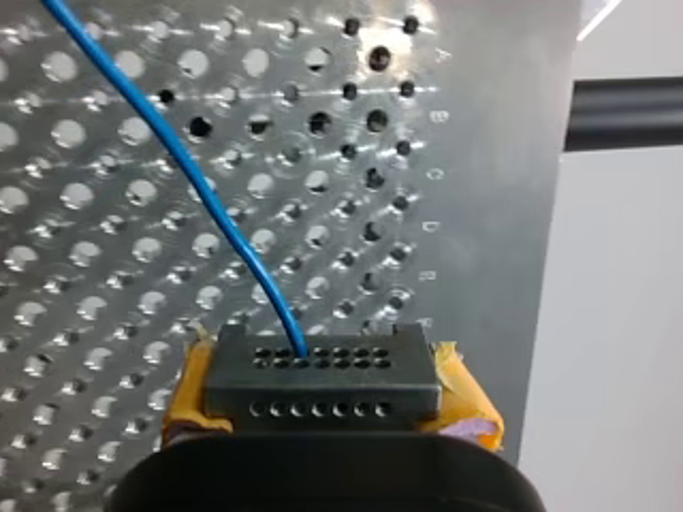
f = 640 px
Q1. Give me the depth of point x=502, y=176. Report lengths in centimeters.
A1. 24.2

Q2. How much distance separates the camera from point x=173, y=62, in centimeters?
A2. 20.0

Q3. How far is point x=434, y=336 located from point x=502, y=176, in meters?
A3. 0.068

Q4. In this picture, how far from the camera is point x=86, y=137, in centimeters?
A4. 20.1

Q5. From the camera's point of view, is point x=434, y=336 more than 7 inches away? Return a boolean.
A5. true

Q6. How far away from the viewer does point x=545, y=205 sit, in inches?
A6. 9.9

